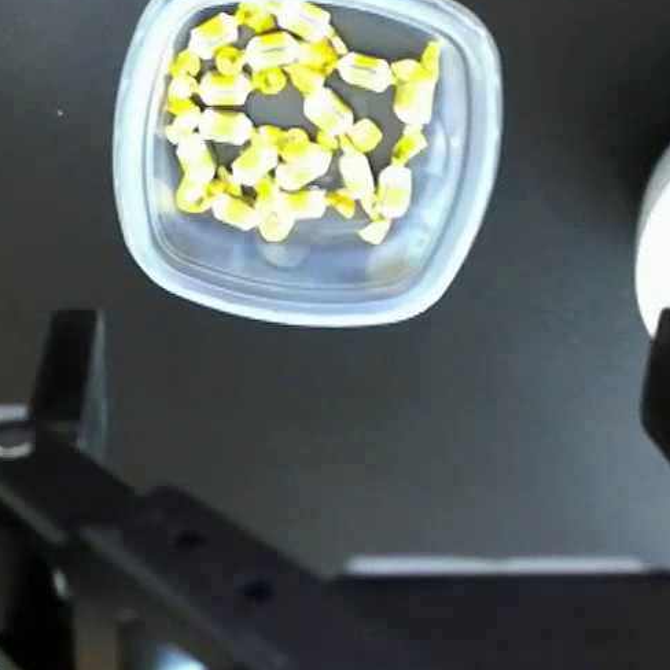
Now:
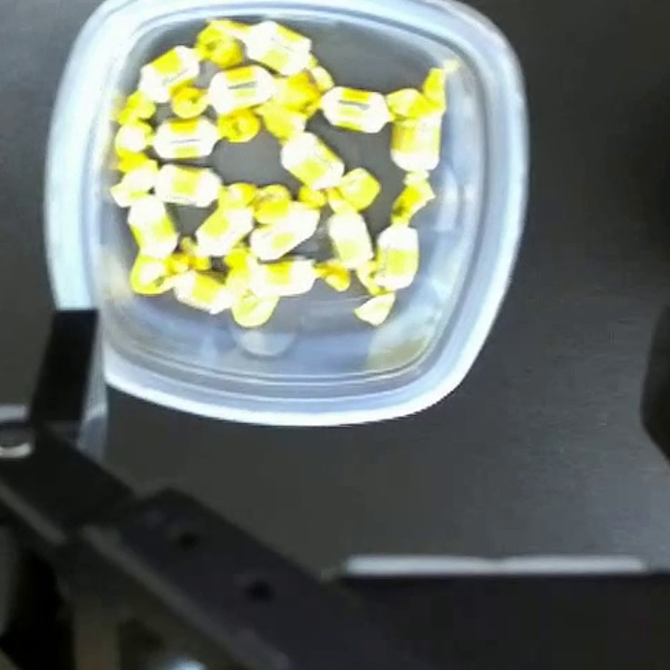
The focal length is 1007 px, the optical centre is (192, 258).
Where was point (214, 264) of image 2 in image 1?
[245, 191]
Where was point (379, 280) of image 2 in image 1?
[379, 209]
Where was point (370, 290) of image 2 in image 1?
[371, 216]
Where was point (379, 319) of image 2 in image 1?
[378, 240]
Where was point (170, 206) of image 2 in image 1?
[210, 143]
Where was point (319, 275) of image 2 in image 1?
[330, 203]
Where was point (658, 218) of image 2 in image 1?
[609, 168]
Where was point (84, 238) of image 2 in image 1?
[143, 176]
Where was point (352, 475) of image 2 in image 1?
[348, 361]
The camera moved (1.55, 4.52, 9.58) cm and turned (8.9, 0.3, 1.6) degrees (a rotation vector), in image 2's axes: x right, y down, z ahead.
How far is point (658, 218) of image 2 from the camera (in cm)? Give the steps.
In image 1: (609, 168)
Lens distortion: small
With the camera's turn undone = (609, 168) rotated by (-8.9, -0.3, -1.6) degrees = (601, 313)
Disparity in y = 313 − 218 = 95 px
Pixels from centre = 313 − 258 = 55 px
Depth = (focal length × move down − pixels from centre × move ahead) ÷ disparity = (1007 × 4.52 − 55 × 9.58) ÷ 95 = (4551.64 − 526.9) ÷ 95 = 4024.74 ÷ 95 = 42.4 cm
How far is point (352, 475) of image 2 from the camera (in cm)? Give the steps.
In image 1: (348, 361)
Lens distortion: small
With the camera's turn undone = (348, 361) rotated by (-8.9, -0.3, -1.6) degrees = (352, 518)
Disparity in y = 518 − 475 = 43 px
Pixels from centre = 518 − 258 = 260 px
Depth = (focal length × move down − pixels from centre × move ahead) ÷ disparity = (1007 × 4.52 − 260 × 9.58) ÷ 43 = (4551.64 − 2490.8) ÷ 43 = 2060.84 ÷ 43 = 47.9 cm
